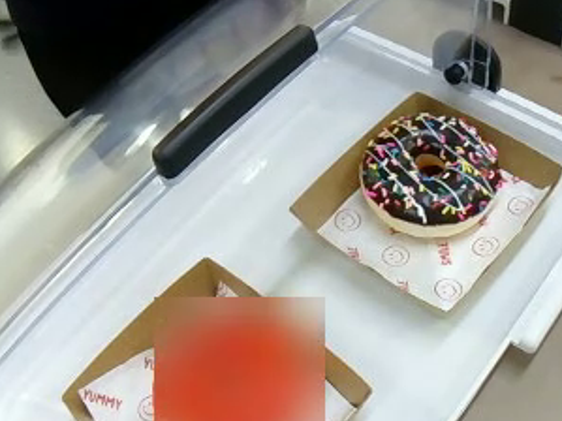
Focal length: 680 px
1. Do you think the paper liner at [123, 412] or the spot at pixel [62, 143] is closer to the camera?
That would be the spot at pixel [62, 143].
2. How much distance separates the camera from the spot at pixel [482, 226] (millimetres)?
Roughly 449 millimetres from the viewpoint.
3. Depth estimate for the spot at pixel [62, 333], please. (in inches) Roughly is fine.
Estimated at 18 inches.
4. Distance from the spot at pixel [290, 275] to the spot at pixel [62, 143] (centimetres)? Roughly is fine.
Estimated: 20 centimetres.
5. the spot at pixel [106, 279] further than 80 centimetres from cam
No
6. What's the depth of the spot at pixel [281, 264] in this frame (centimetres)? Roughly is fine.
Close to 46 centimetres.
